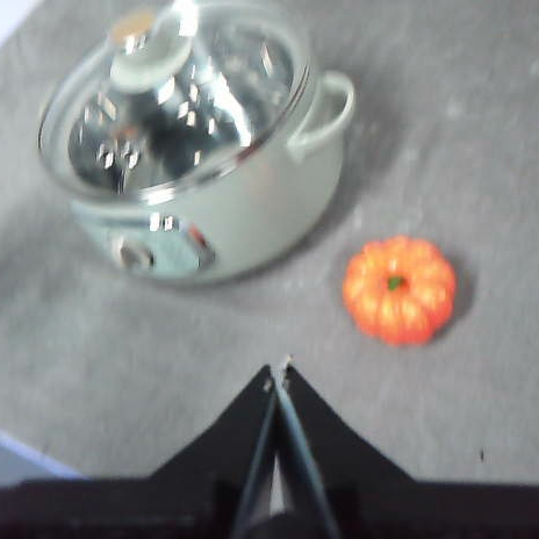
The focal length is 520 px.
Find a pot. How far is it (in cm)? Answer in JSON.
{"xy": [246, 209], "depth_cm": 39.4}
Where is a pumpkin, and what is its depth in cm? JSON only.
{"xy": [399, 289], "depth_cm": 37.3}
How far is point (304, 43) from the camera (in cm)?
40.7
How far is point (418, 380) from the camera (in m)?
0.386
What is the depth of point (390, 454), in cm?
36.6
